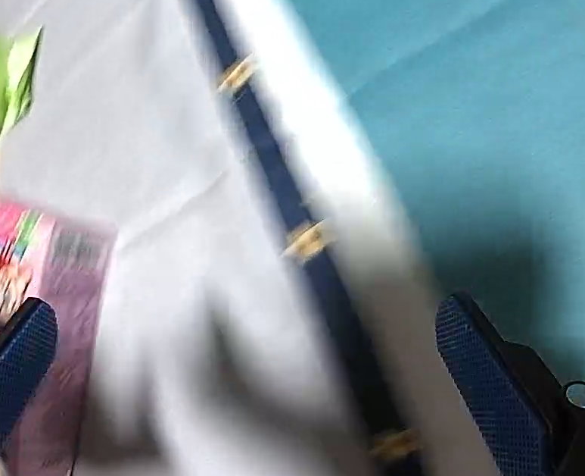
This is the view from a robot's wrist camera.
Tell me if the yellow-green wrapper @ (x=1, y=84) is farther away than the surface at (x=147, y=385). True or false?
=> True
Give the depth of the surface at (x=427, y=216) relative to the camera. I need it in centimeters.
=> 16.8 cm
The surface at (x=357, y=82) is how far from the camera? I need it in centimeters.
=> 18.4 cm
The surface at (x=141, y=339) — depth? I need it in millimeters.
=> 224 mm
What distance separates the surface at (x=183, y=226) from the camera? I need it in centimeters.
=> 21.7 cm
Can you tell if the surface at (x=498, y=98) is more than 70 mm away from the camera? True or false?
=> True
